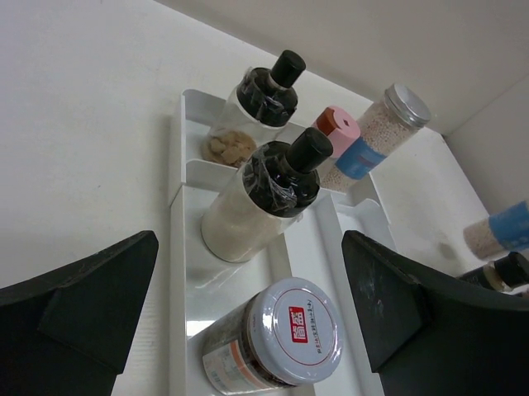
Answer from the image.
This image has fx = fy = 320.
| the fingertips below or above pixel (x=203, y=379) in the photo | above |
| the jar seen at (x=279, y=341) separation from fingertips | 69 mm |
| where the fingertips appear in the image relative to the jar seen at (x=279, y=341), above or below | above |
